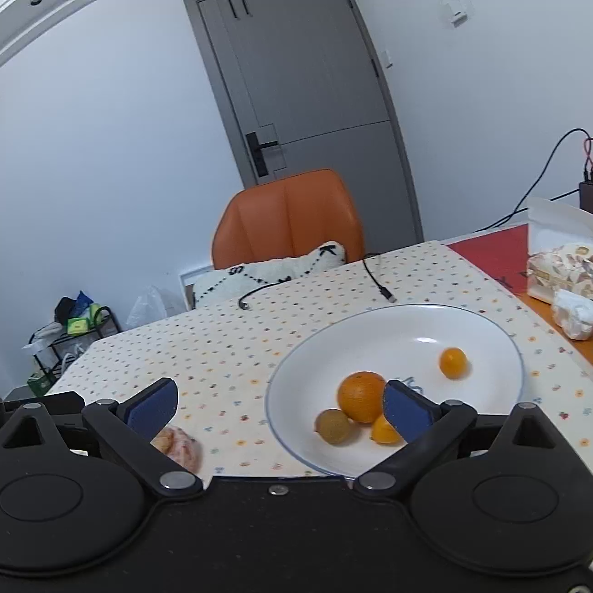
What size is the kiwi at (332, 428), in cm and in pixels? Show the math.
Real span ~ 2.5 cm
Edge pixels: (322, 439), (346, 415)
Span in pixels = sqrt((346 - 322)**2 + (439 - 415)**2) = 34 px
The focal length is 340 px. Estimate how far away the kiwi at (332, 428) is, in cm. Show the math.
Depth = focal length * real span / span in pixels = 340 * 2.5 / 34 = 25.0 cm
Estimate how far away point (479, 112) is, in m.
0.875
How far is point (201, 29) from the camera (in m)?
1.340
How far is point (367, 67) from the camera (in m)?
1.453
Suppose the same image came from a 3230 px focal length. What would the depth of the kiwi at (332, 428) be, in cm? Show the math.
Depth = focal length * real span / span in pixels = 3230 * 2.5 / 34 = 237.5 cm
